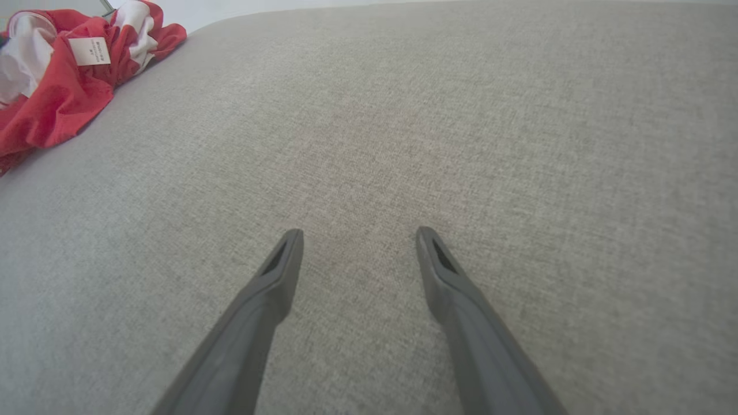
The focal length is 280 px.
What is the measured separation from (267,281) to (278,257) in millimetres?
13

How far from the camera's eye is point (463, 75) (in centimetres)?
15.0

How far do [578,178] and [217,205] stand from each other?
15.5 centimetres

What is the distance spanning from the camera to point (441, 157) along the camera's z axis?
0.12 m

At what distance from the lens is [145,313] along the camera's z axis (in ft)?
0.39

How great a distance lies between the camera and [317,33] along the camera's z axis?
0.818 ft

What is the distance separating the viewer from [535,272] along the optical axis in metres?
0.09

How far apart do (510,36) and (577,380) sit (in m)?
0.18

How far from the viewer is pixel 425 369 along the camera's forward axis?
80mm

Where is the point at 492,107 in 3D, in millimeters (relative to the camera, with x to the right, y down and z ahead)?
(57, -57, 130)

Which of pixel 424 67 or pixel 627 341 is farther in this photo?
pixel 424 67

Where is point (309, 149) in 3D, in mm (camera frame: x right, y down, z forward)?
(-31, -41, 146)

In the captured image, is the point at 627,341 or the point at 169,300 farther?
the point at 169,300

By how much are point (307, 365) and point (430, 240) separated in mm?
57

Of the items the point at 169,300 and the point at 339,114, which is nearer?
the point at 169,300

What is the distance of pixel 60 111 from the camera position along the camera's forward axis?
25.4cm

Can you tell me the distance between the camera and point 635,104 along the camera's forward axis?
0.11 metres
